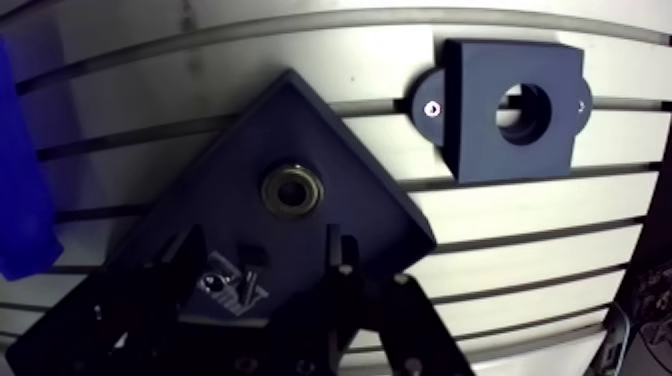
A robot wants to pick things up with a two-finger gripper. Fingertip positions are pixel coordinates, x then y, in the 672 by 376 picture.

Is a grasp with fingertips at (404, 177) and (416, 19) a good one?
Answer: No

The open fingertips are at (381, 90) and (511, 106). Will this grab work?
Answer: Yes

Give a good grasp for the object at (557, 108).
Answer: [[450, 178], [471, 24]]

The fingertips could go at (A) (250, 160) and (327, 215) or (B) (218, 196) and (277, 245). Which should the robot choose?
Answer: A

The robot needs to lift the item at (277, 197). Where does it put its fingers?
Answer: [[241, 177], [340, 196]]

